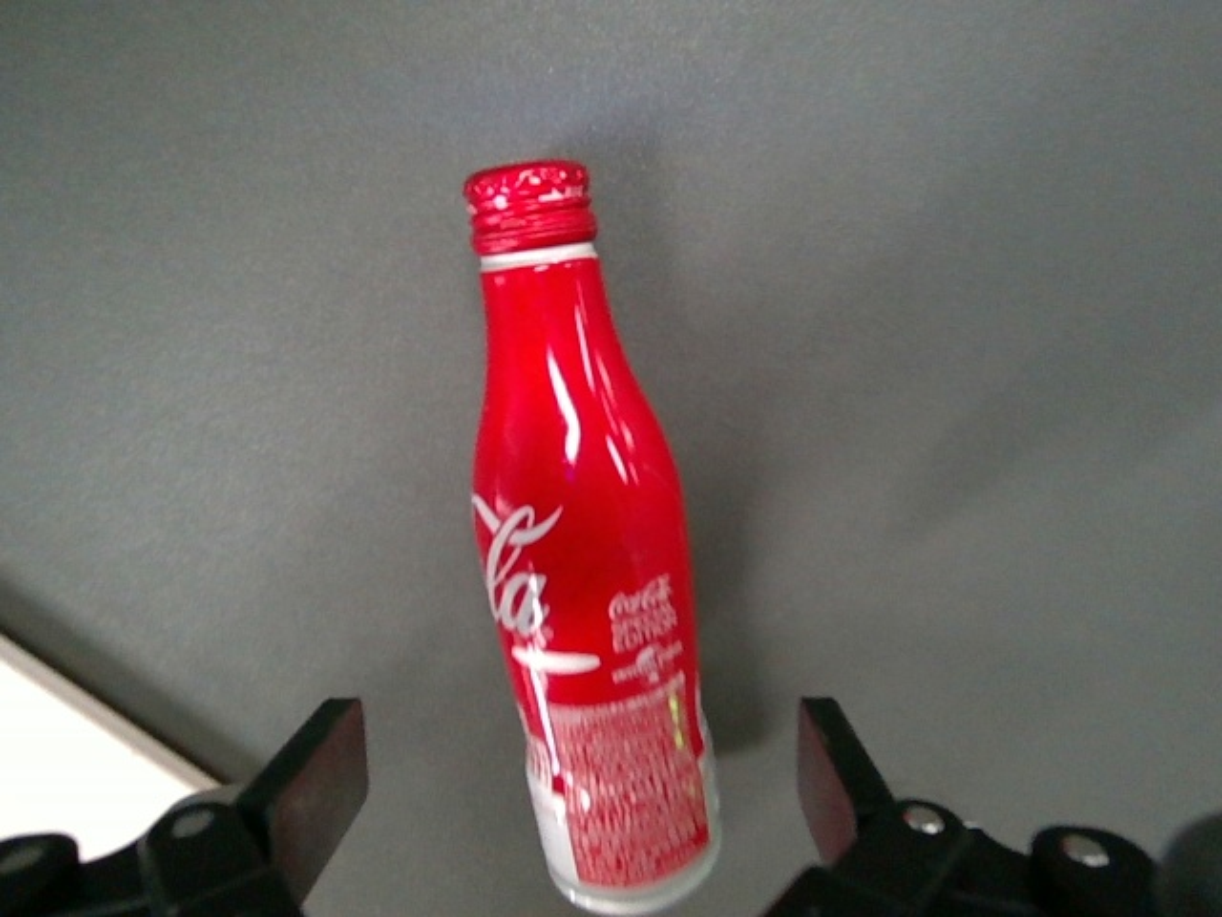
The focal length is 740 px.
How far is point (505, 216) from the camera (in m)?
0.15
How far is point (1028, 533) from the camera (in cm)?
21.7
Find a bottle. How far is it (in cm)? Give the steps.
Pixel: (579, 501)
Endpoints: (480, 553), (684, 523)
Size in the image = √((684 - 480)² + (553 - 523)²) = 206 px
Real size ≈ 4.8 cm
Depth = focal length · real size / size in the image = 740 · 4.8 / 206 = 17.2 cm
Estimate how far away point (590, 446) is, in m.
0.16
